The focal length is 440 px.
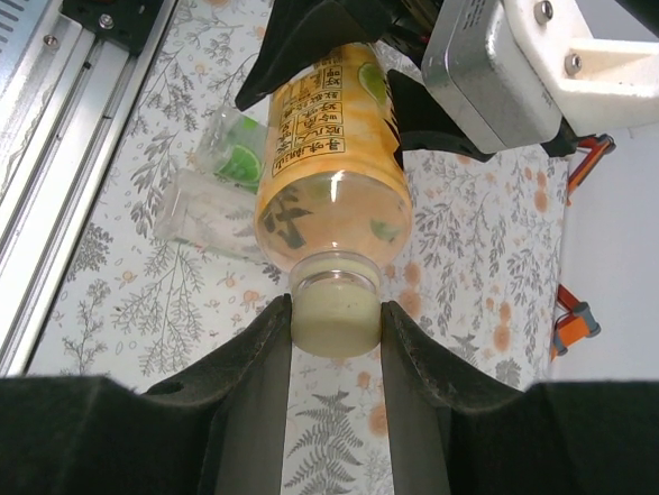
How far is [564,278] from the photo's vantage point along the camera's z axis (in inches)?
31.51

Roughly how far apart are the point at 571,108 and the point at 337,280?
0.087 metres

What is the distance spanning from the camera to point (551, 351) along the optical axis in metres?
0.757

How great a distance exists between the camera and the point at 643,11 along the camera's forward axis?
0.178m

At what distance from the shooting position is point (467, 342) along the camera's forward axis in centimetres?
63.1

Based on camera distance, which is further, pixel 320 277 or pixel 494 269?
pixel 494 269

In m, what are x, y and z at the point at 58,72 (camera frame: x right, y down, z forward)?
(-0.240, -0.155, 0.396)

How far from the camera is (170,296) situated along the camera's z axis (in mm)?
424

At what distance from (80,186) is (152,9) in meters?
0.193

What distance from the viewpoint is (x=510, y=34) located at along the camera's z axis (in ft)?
0.371

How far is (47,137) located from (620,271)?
0.816 metres

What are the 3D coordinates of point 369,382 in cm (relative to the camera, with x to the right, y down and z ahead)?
(4.9, 16.4, 53.4)

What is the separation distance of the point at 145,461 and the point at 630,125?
5.65 inches

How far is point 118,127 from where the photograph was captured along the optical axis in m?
0.417

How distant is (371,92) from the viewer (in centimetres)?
19.2

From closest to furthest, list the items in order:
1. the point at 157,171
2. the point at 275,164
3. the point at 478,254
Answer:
the point at 275,164 → the point at 157,171 → the point at 478,254

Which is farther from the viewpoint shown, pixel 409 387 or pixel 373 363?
pixel 373 363

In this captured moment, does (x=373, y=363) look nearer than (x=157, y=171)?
No

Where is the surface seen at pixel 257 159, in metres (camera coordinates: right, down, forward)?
(-0.069, -0.084, 0.427)

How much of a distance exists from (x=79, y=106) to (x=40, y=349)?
0.706 ft

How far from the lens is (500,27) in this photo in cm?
11.2

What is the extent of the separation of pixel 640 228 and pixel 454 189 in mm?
347

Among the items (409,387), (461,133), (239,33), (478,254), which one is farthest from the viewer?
(478,254)
